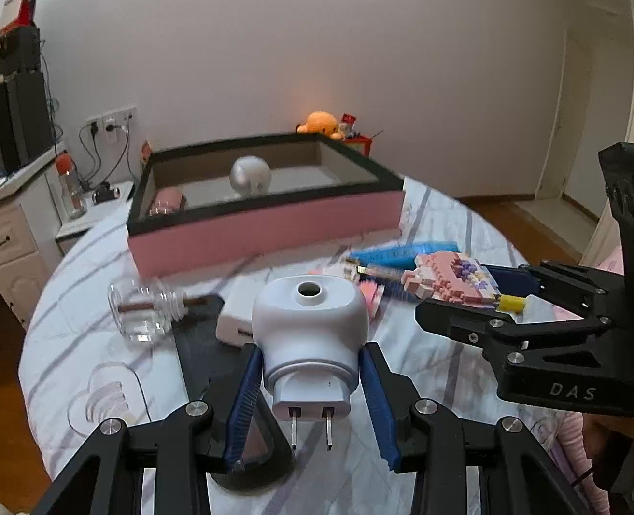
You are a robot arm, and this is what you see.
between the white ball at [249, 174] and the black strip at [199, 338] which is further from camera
white ball
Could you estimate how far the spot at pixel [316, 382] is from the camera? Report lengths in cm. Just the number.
9.4
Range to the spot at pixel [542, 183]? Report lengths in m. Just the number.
2.523
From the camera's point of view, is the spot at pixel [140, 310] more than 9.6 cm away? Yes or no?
yes
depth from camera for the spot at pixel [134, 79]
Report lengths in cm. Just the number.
92.7
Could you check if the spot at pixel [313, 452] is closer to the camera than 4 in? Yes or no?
no
